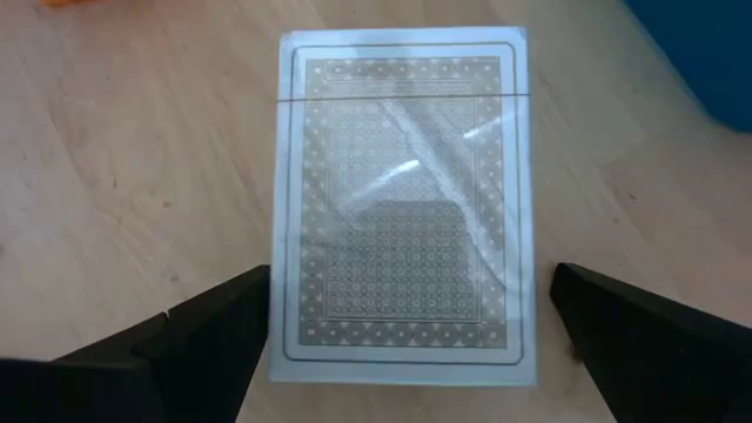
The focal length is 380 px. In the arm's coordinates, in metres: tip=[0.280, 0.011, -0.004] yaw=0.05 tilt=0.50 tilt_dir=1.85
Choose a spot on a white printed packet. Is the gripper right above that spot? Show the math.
White printed packet: pixel (400, 205)
Going straight down, the gripper lands at: (414, 278)
Error right in the picture: about -0.003 m
Error up in the picture: about 0.019 m
Picture right, in the arm's axes = (cos(yaw), sin(yaw)) = (cos(0.05), sin(0.05)) = (0.999, 0.050)
Picture up, in the arm's axes = (-sin(yaw), cos(yaw)) = (-0.050, 0.999)
Move = error right * picture right + error up * picture up = -0.003 * (0.999, 0.050) + 0.019 * (-0.050, 0.999) = (-0.004, 0.019) m
Goal = tip + move = (0.280, 0.011) + (-0.004, 0.019) = (0.276, 0.030) m
Distance to move = sqrt((-0.004)^2 + 0.019^2) = 0.019 m
Lined up (within 0.02 m)? 0.019 < 0.02, so yes
